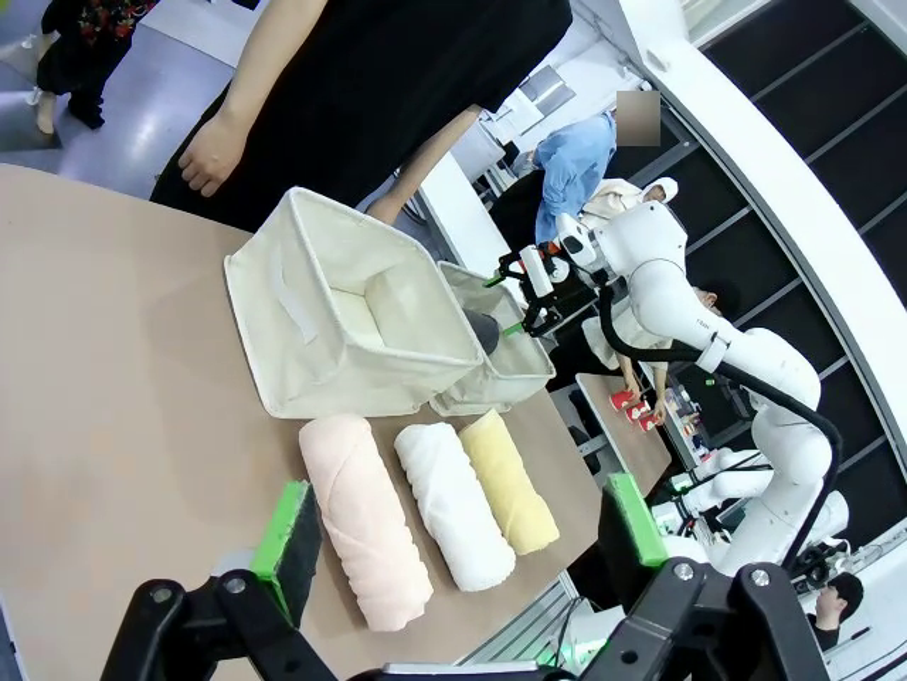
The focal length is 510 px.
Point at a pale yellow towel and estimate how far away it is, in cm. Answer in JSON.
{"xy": [520, 511], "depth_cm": 69.8}
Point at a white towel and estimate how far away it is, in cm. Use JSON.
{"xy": [455, 510], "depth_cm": 57.5}
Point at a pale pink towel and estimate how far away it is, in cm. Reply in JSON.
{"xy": [363, 517], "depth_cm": 45.2}
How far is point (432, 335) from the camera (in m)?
0.728
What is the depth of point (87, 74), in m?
1.092
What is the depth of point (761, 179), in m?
3.433
